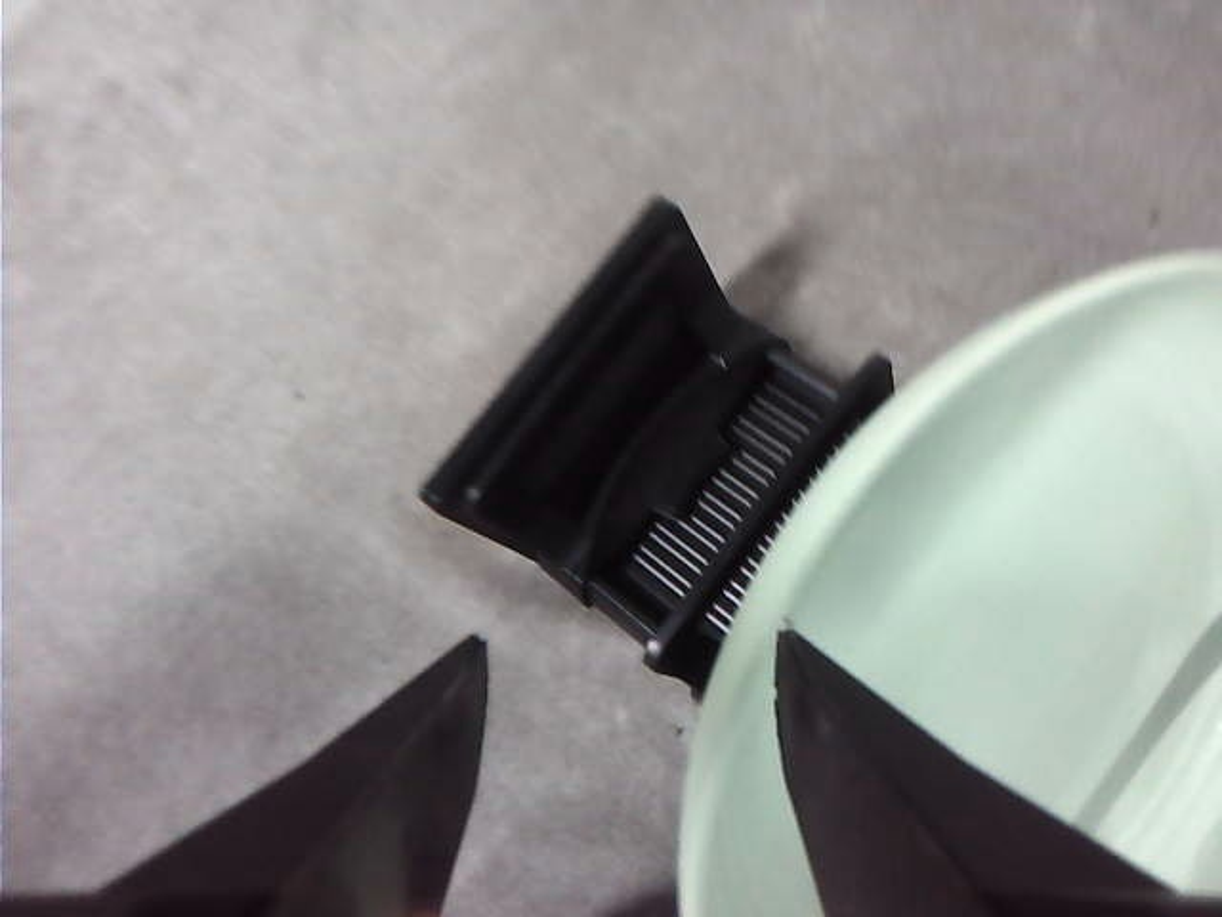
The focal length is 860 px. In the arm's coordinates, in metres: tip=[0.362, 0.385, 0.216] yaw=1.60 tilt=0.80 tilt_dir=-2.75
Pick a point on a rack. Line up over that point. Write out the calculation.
Rack: pixel (594, 440)
Where the gripper would land: (808, 733)
Offset right in the image: about -0.053 m
Offset up in the image: about 0.087 m
Image right, in the arm's axes = (cos(yaw), sin(yaw)) = (cos(1.60), sin(1.60)) = (-0.029, 1.000)
Image up, in the arm's axes = (-sin(yaw), cos(yaw)) = (-1.000, -0.029)
Move = offset right * image right + offset up * image up = -0.053 * (-0.029, 1.000) + 0.087 * (-1.000, -0.029) = (-0.085, -0.056) m
Target = tip + move = (0.362, 0.385) + (-0.085, -0.056) = (0.277, 0.329) m
Length of the move = sqrt((-0.085)^2 + (-0.056)^2) = 0.102 m
Lined up to begin with (within 0.02 m)? 0.102 >= 0.02, so no
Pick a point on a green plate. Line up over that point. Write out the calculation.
Green plate: pixel (993, 575)
Where the gripper would land: (808, 733)
Offset right in the image: about 0.054 m
Offset up in the image: about 0.023 m
Image right, in the arm's axes = (cos(yaw), sin(yaw)) = (cos(1.60), sin(1.60)) = (-0.029, 1.000)
Image up, in the arm's axes = (-sin(yaw), cos(yaw)) = (-1.000, -0.029)
Move = offset right * image right + offset up * image up = 0.054 * (-0.029, 1.000) + 0.023 * (-1.000, -0.029) = (-0.025, 0.053) m
Target = tip + move = (0.362, 0.385) + (-0.025, 0.053) = (0.337, 0.438) m
Length of the move = sqrt((-0.025)^2 + 0.053^2) = 0.059 m
Lined up to begin with (within 0.02 m)? 0.059 >= 0.02, so no
